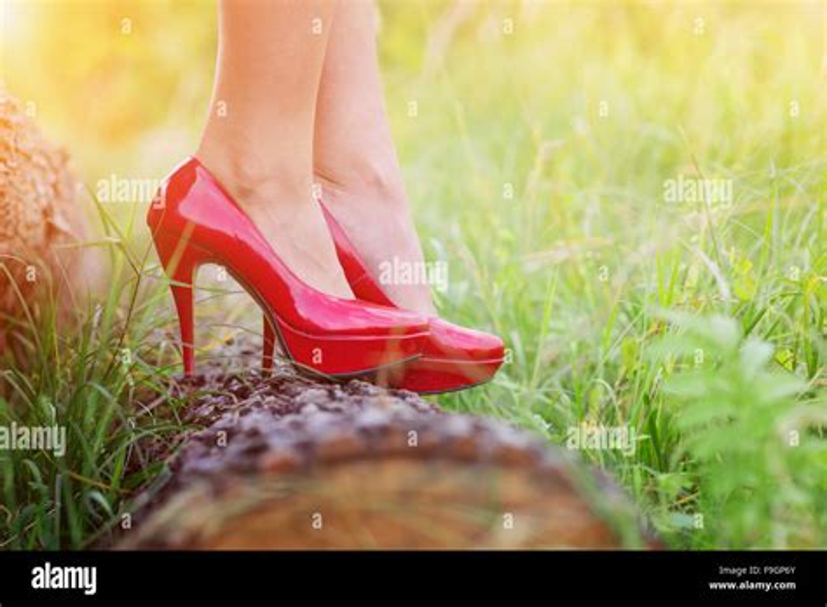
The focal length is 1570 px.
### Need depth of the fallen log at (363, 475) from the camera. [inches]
approximately 39.1 inches

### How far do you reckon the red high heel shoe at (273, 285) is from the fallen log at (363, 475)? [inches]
approximately 12.1 inches

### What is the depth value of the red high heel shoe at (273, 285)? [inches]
approximately 49.7 inches

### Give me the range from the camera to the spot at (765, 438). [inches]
approximately 39.5 inches

